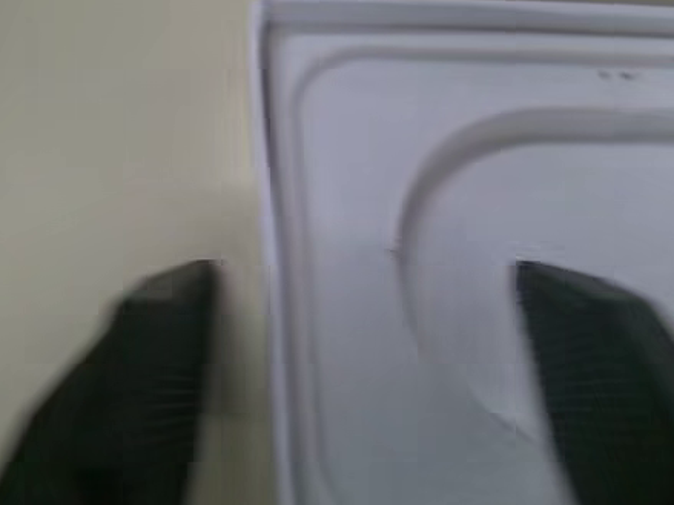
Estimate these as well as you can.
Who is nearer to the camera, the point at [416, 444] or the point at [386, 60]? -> The point at [416, 444].
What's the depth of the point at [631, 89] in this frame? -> 12.6 cm.
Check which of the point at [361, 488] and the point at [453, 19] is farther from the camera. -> The point at [453, 19].
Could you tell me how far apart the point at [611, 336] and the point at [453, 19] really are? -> 7.5 cm.
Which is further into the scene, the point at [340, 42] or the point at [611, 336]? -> The point at [340, 42].
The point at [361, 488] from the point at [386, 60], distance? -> 7.7 cm.
